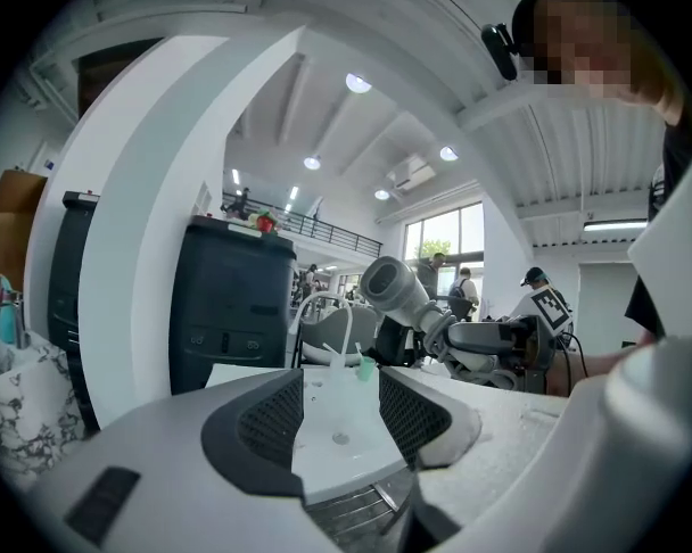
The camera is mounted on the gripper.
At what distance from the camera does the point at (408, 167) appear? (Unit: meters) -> I'd estimate 5.016 m.
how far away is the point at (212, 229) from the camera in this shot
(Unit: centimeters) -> Estimated at 54.8 cm.
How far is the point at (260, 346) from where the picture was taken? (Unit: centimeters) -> It's about 68.0 cm away.
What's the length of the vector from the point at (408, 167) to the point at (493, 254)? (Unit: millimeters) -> Around 3764 mm.
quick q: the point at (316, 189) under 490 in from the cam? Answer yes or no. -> Yes.
